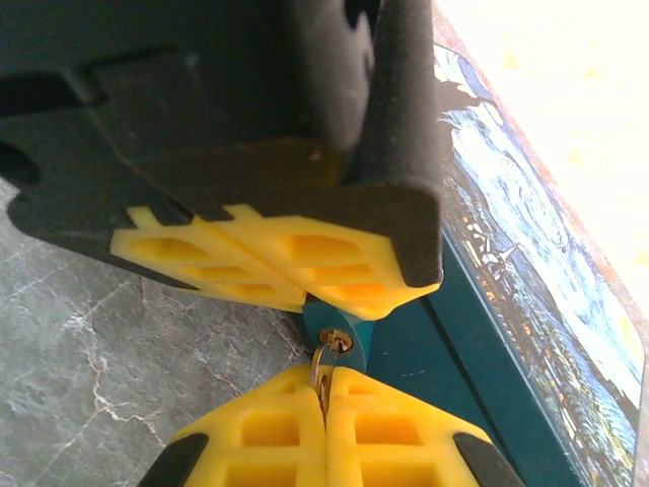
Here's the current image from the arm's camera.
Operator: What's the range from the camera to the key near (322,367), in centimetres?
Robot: Around 9.0 centimetres
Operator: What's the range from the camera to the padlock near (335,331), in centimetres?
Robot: Around 9.0 centimetres
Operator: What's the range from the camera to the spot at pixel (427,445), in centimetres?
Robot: Around 6.2 centimetres
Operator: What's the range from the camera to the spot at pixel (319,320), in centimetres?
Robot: Around 8.9 centimetres
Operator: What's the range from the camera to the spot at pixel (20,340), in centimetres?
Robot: Around 11.1 centimetres
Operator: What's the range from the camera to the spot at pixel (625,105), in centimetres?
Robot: Around 43.0 centimetres
